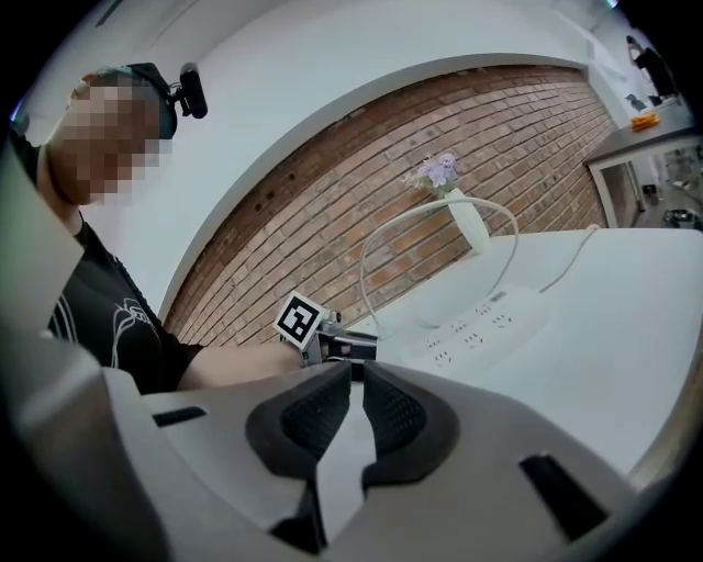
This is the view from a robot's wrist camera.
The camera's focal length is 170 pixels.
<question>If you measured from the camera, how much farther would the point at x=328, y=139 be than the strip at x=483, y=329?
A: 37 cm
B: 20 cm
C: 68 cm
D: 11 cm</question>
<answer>A</answer>
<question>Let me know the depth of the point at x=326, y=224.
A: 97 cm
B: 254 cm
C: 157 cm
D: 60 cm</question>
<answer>D</answer>
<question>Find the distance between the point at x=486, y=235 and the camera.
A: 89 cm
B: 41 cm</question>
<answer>B</answer>
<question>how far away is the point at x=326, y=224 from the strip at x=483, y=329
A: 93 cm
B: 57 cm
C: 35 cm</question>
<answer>B</answer>
